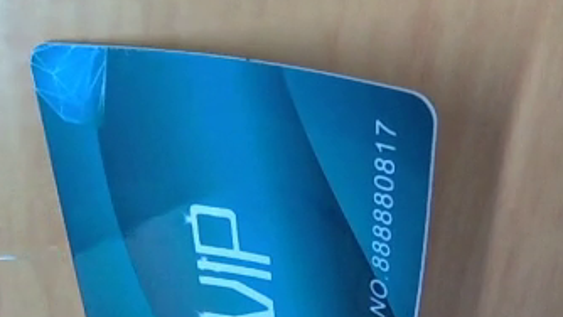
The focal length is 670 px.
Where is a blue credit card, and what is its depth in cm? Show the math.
Pixel: (243, 198)
Edges: (76, 268), (418, 293)
Apparent size = sqrt((418 - 76)^2 + (293 - 268)^2) = 343 px
Real size ≈ 4.9 cm
Distance = focal length * real size / apparent size = 670 * 4.9 / 343 = 9.6 cm
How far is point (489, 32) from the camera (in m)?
0.084
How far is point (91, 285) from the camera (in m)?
0.096
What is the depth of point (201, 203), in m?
0.089
